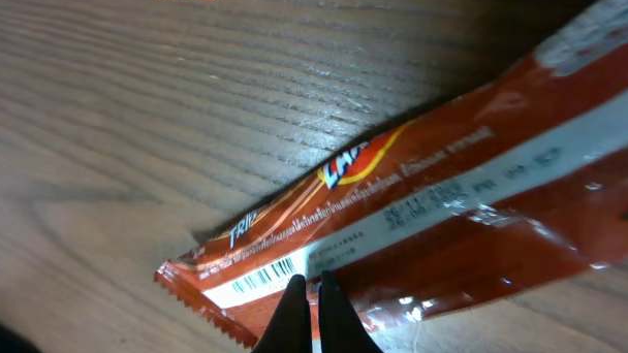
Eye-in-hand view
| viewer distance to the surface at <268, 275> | 0.12 metres |
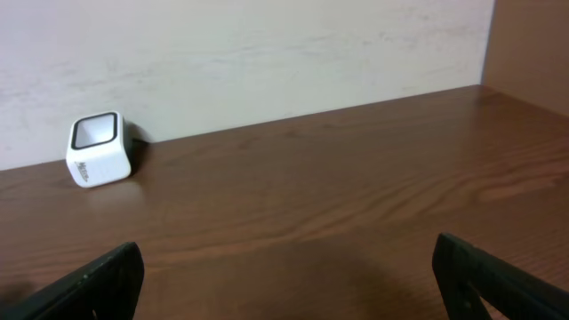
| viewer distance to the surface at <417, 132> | 0.49 metres |
